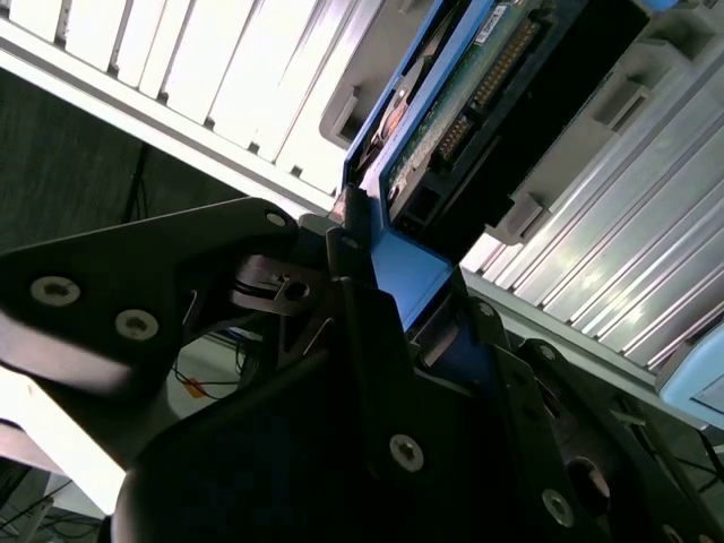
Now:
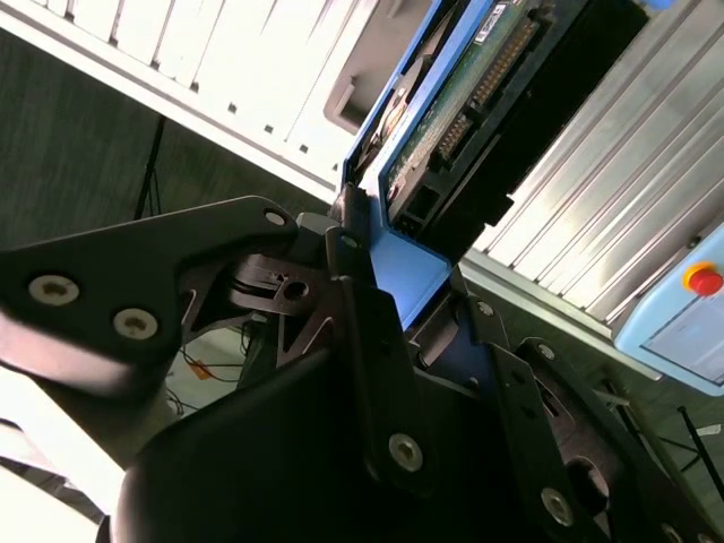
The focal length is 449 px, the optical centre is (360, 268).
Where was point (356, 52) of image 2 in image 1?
[360, 56]
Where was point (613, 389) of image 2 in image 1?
[627, 408]
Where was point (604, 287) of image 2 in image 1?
[647, 330]
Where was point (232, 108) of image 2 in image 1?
[209, 122]
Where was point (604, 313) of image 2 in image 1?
[646, 358]
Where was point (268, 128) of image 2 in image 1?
[253, 147]
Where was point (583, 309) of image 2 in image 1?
[621, 353]
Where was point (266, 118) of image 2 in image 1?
[251, 133]
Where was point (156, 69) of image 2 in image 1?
[116, 76]
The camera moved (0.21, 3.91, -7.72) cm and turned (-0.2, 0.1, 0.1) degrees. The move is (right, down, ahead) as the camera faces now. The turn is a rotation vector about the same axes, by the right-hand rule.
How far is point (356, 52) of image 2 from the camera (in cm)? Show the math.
In image 1: (360, 56)
Lens distortion: small
Without the rotation = (360, 56) rotated by (0.2, -0.1, -0.1) degrees = (359, 54)
Parallax in x = 359 - 356 = 3 px, too small to triangulate
Depth: about 40.9 cm
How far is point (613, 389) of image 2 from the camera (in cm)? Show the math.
In image 1: (627, 408)
Lens distortion: small
Without the rotation = (627, 408) rotated by (0.2, -0.1, -0.1) degrees = (626, 406)
Parallax in y = 406 - 389 = 17 px
Pixels from centre = 406 - 268 = 138 px
Depth = (focal length * move down - pixels from centre * move ahead) / parallax = (449 * 3.91 - 138 * (-7.72)) / 17 = (1755.59 - (-1065.36)) / 17 = 2820.95 / 17 = 165.9 cm
